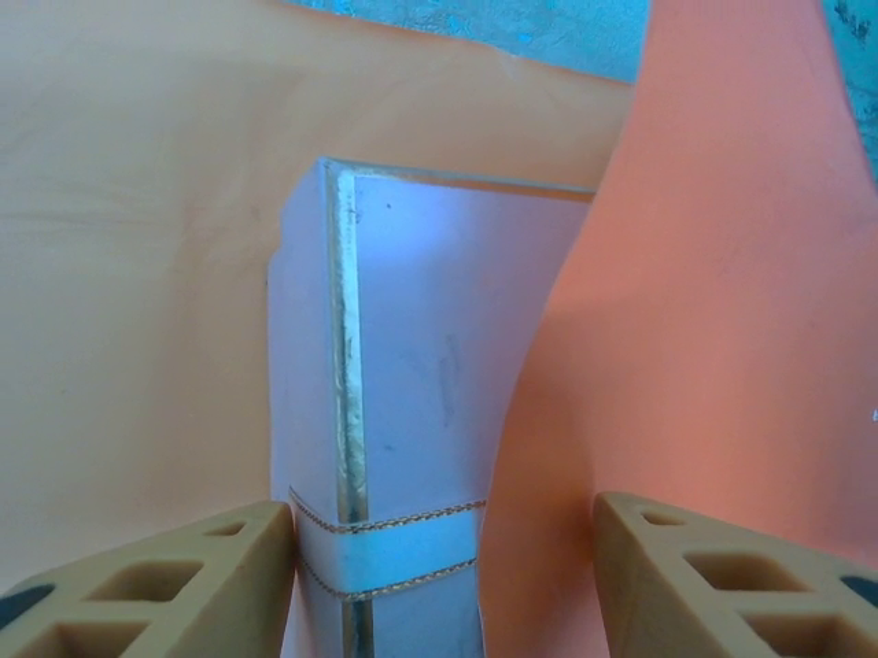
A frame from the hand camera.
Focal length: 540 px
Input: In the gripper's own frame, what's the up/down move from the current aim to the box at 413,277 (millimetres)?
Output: up 44 mm
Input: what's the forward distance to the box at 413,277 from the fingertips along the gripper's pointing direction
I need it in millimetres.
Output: around 5 mm
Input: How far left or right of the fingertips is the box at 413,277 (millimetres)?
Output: left 4 mm
